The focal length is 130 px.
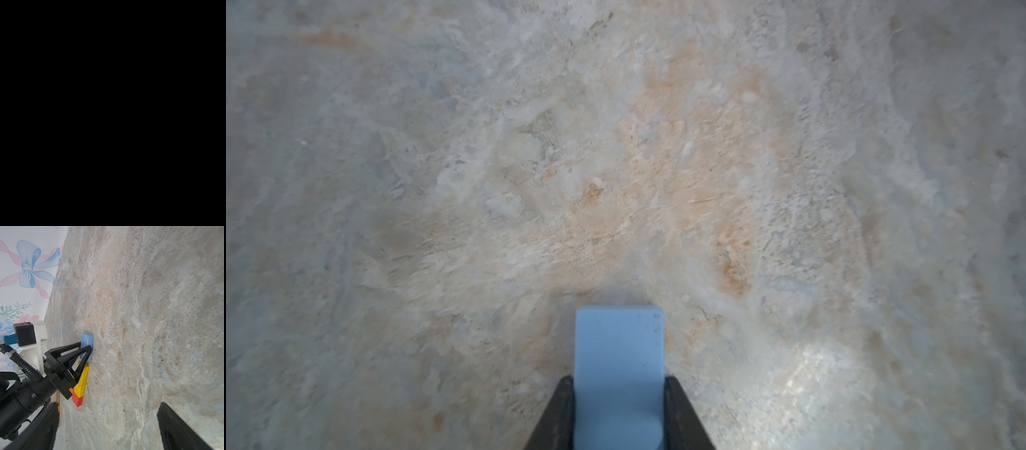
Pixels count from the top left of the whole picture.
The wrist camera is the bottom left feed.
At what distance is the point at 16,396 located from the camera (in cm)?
20.9

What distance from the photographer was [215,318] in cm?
13.9

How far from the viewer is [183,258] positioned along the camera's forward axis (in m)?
0.157

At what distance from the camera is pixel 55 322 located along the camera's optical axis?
45.5 centimetres

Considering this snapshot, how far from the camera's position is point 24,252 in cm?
36.6

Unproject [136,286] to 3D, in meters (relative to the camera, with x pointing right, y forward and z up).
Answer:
(0.041, 0.206, 0.079)

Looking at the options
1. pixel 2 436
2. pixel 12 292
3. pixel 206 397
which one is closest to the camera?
pixel 206 397

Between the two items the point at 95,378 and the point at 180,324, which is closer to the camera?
the point at 180,324

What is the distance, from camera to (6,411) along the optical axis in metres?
0.200

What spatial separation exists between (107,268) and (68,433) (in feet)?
1.616

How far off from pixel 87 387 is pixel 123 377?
132 mm

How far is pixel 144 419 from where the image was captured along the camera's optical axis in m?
0.210

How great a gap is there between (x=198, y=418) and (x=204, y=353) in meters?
0.076

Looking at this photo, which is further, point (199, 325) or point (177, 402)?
point (177, 402)

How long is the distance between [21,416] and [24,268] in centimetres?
40.0

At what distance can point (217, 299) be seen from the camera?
0.137 meters

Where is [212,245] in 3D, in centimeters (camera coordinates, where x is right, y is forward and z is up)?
(10.9, 13.7, 9.3)
